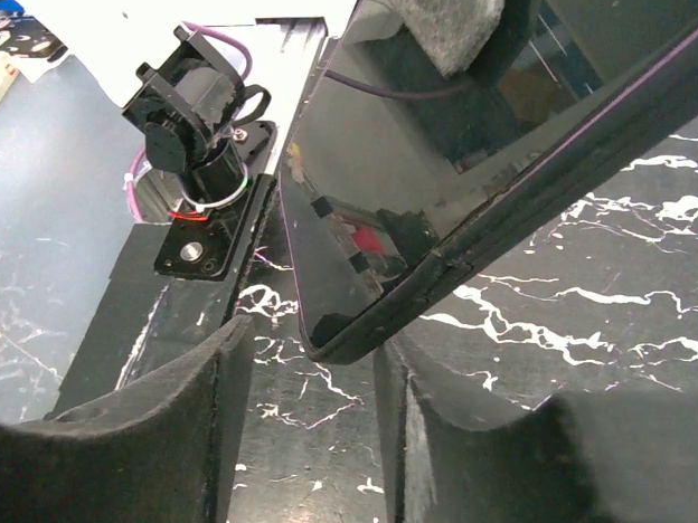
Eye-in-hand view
Which is at less depth: the purple-edged phone at (387,186) or the spot at (135,98)? the purple-edged phone at (387,186)
What's the distance to the spot at (37,325) from the camera position (centimetres)? 41.9 centimetres
Find the distance between the spot at (519,135) and the camera. I need it in centimetres. 6.9 centimetres
Where along the depth axis is the spot at (6,288), counting from the camera (centimetres)? 44.9 centimetres
Please compute the straight-line distance between the purple-edged phone at (387,186) and the spot at (135,98). I need it in centimetres. 31.7 centimetres
